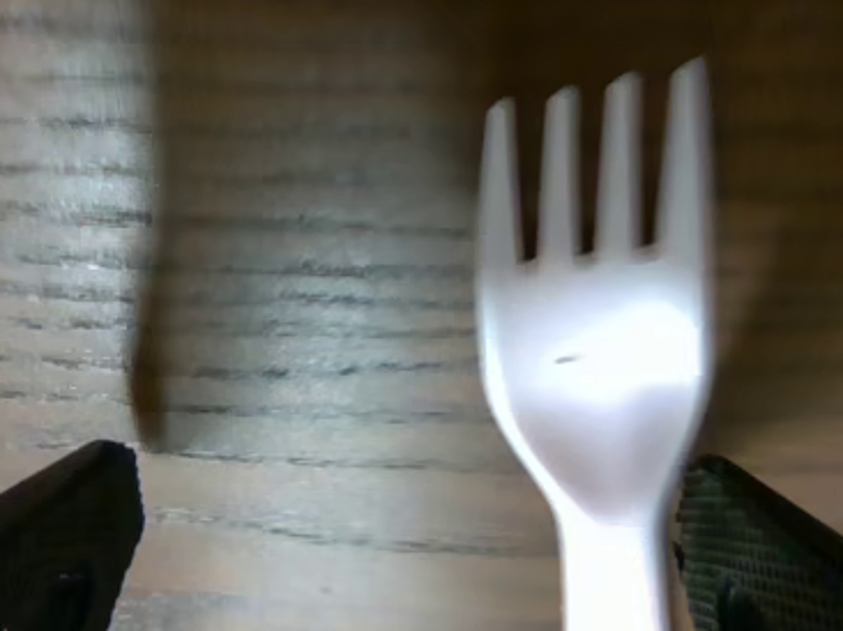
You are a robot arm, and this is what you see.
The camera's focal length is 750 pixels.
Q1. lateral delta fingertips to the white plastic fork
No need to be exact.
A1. 21 millimetres right

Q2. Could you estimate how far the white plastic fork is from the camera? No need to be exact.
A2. 85 millimetres

